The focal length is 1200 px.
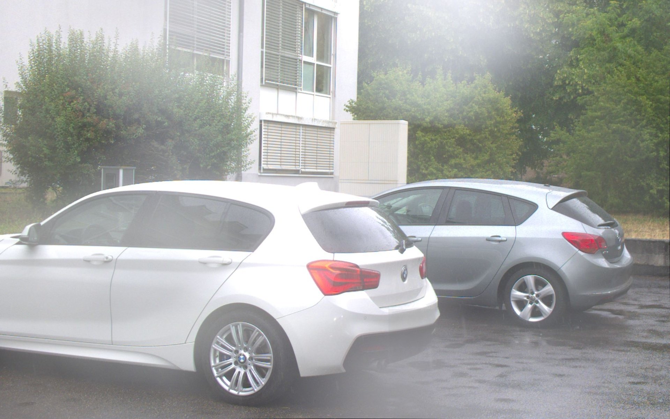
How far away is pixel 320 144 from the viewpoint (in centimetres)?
3104

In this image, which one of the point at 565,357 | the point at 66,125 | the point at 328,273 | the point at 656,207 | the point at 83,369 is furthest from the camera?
the point at 656,207

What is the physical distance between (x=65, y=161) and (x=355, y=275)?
8.42 meters

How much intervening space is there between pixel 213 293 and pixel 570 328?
669 cm

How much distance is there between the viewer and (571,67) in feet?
137

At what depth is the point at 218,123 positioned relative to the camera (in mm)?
16201

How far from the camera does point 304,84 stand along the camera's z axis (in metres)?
30.4

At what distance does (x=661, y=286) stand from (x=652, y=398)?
807cm

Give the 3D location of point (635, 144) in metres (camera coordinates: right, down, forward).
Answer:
(6.44, -1.30, 25.44)

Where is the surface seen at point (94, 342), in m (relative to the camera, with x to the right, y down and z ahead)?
(-1.65, 0.94, 8.28)

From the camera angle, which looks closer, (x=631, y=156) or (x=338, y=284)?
(x=338, y=284)

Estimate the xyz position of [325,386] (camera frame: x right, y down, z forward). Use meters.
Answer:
(-0.05, 1.23, 8.14)

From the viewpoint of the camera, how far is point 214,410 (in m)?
7.71

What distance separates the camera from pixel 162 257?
317 inches

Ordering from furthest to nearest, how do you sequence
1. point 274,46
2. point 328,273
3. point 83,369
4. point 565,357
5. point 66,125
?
point 274,46
point 66,125
point 565,357
point 83,369
point 328,273

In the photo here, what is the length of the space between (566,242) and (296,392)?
193 inches

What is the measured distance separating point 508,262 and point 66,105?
20.5ft

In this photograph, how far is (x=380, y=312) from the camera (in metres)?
7.64

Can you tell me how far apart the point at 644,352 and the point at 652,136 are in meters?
14.8

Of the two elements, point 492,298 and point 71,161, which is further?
point 71,161

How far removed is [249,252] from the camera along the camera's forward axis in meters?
7.88

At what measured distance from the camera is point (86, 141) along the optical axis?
49.6ft

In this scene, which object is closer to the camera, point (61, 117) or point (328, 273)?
point (328, 273)
